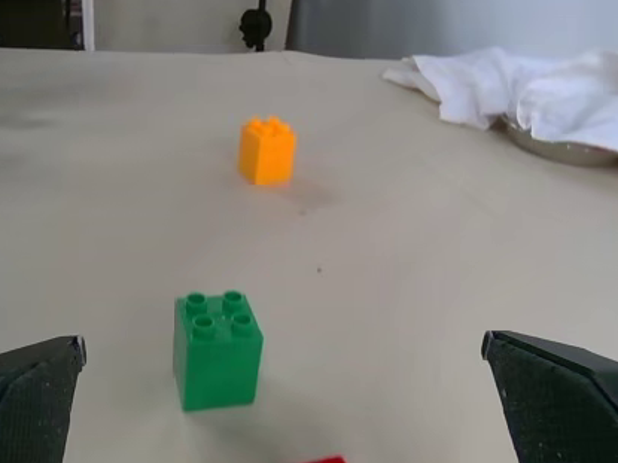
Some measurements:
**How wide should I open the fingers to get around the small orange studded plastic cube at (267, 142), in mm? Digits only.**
42

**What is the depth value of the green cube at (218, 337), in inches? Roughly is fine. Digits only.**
9

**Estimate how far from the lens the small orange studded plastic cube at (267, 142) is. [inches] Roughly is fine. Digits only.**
17

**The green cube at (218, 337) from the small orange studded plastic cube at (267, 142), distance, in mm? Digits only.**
237

